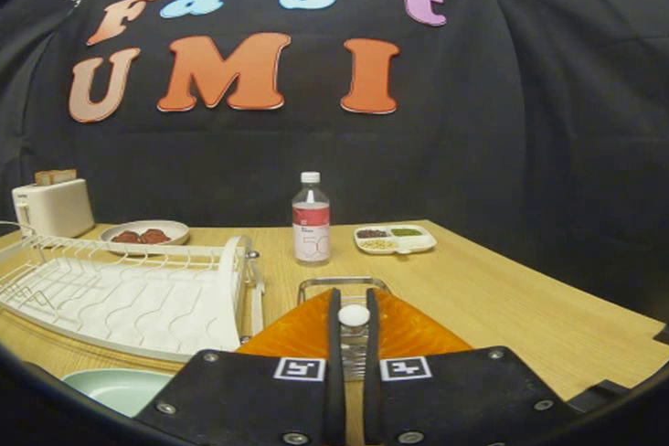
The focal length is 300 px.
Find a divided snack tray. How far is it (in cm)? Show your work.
Location: (395, 238)
Endpoints: (354, 240), (434, 238)
Span in the image = √((434 - 354)² + (240 - 238)²) = 80 px
True span ≈ 16.7 cm
Distance from the camera = focal length · true span / span in the image = 300 · 16.7 / 80 = 62.6 cm
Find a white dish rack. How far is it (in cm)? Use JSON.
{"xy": [117, 296], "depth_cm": 29.1}
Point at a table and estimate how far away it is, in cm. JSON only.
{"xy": [529, 314], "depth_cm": 28.5}
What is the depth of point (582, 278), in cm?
64.8
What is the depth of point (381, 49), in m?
0.747
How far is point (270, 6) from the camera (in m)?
0.677
